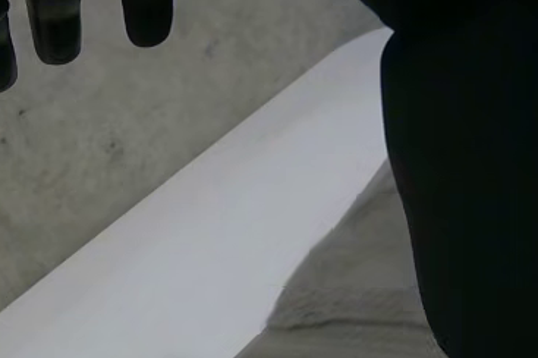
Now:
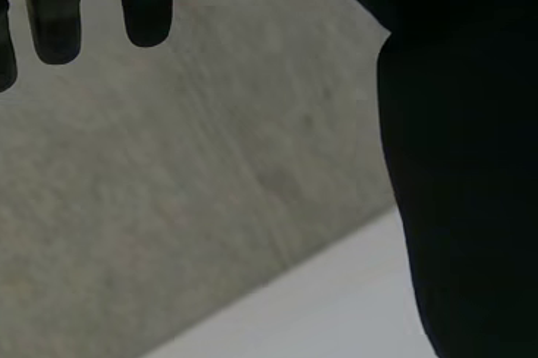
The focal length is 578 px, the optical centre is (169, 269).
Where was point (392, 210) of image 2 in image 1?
[110, 226]
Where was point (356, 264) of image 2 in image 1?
[66, 290]
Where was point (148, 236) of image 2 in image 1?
out of view
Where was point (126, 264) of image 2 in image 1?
out of view
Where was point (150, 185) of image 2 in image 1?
out of view
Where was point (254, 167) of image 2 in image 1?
out of view
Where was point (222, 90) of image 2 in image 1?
out of view
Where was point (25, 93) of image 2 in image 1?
out of view
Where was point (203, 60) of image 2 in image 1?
out of view
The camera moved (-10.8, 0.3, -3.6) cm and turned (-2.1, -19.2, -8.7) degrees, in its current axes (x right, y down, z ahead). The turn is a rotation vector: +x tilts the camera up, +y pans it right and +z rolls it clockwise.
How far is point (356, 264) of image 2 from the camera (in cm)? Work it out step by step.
In image 1: (66, 290)
Lens distortion: small
With the camera's turn undone = (66, 290) rotated by (2.1, 19.2, 8.7) degrees = (260, 268)
Parallax in x = 260 - 356 = -96 px
Pixels from centre = 260 - 169 = 91 px
Depth = (focal length * move right - pixels from centre * move ahead) / parallax = (578 * (-10.8) - 91 * (-3.6)) / (-96) = (-6242.4 - (-327.6)) / (-96) = -5914.8 / (-96) = 61.6 cm
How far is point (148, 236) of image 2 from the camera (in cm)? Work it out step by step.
In image 1: out of view, so can't triangulate
Depth by eye ≈ 68.2 cm
